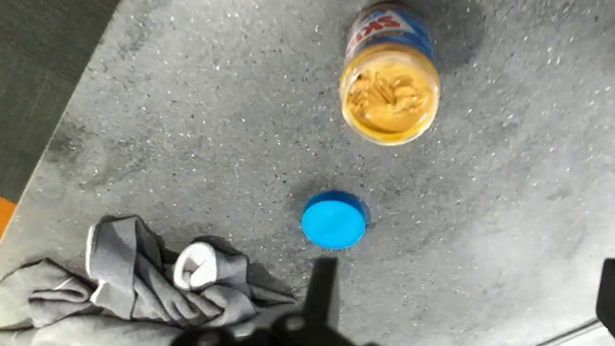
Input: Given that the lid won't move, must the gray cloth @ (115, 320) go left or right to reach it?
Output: Right.
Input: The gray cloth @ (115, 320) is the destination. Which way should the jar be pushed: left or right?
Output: Left.
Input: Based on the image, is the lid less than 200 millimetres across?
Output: Yes.
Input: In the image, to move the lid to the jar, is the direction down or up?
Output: Up.
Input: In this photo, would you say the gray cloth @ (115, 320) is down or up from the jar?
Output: Down.
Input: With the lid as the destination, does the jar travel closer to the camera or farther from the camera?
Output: Farther.
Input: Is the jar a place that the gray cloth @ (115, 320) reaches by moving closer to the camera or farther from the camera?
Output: Closer.
